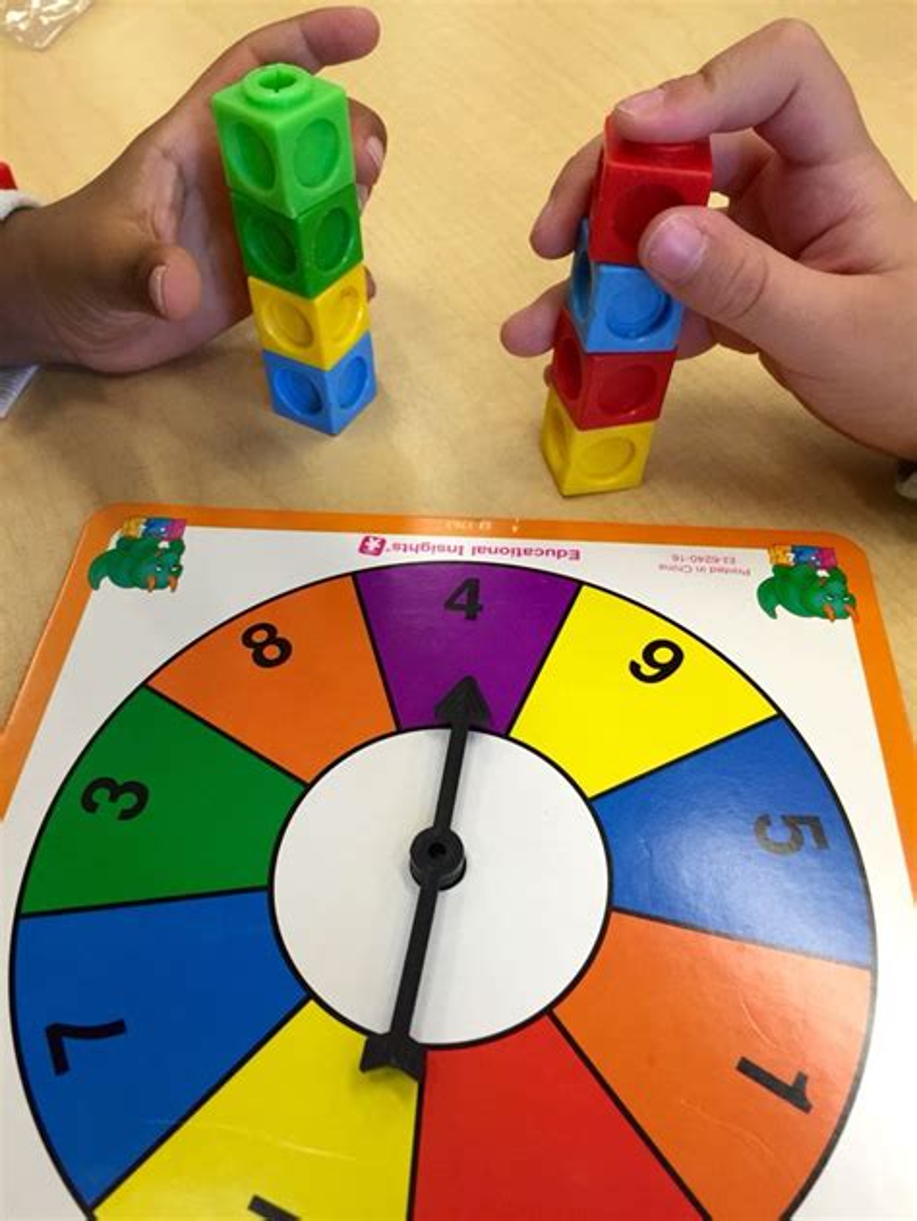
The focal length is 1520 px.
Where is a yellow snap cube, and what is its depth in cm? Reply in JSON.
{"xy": [312, 320], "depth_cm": 29.1}
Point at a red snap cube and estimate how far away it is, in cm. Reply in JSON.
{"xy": [641, 190], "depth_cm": 25.8}
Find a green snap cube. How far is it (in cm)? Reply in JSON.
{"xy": [285, 138], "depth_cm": 26.0}
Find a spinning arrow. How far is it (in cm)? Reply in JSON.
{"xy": [430, 879], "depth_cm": 24.4}
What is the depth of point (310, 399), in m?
0.318
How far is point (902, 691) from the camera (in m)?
0.273
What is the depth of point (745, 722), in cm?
26.8
